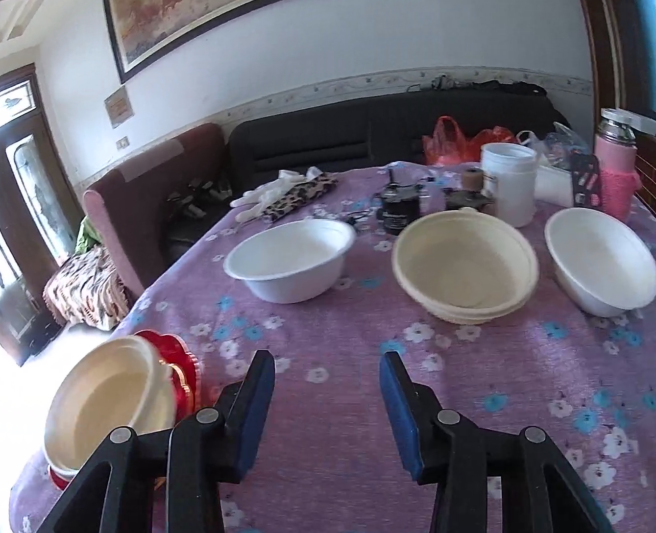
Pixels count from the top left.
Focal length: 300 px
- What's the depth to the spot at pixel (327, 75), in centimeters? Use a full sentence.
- The spot at pixel (327, 75) sits 143.8 cm from the camera.
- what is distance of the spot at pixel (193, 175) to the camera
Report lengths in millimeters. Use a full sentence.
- Seen from the camera, the spot at pixel (193, 175) lies at a depth of 1478 mm.
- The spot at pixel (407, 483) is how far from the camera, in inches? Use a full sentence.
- The spot at pixel (407, 483) lies at roughly 6.2 in from the camera.
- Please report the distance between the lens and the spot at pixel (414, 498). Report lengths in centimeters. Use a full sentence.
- From the lens, the spot at pixel (414, 498) is about 14.8 cm away.
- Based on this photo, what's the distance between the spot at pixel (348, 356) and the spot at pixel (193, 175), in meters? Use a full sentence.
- The spot at pixel (193, 175) lies at a distance from the spot at pixel (348, 356) of about 1.544 m.
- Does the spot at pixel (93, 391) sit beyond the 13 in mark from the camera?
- No
